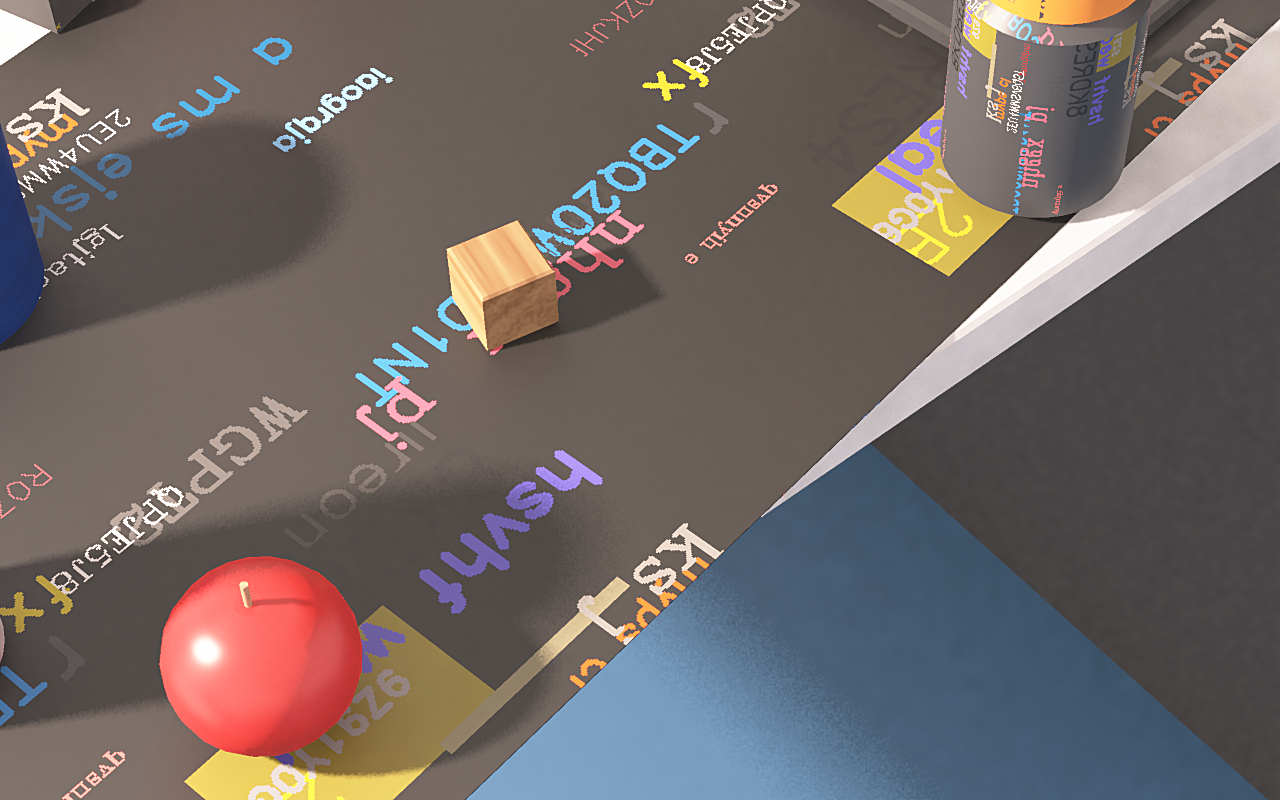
(1) Is the cube located at x=503, y=285 at less than 100 cm from the camera?
1) Yes
2) No
Solution: 1) Yes
(2) I'm wondering how far pixel x=506, y=230 is from the cube located at x=503, y=285.
1) 2.5 cm
2) 8.6 cm
3) 4.7 cm
4) 1.4 cm
Solution: 1) 2.5 cm
(3) Farther one, pixel x=570, y=329 or pixel x=296, y=709?
1) pixel x=296, y=709
2) pixel x=570, y=329
Solution: 2) pixel x=570, y=329
(4) Okay, pixel x=278, y=642 versus pixel x=1063, y=140: which one's closer to the camera?
1) pixel x=278, y=642
2) pixel x=1063, y=140
Solution: 1) pixel x=278, y=642
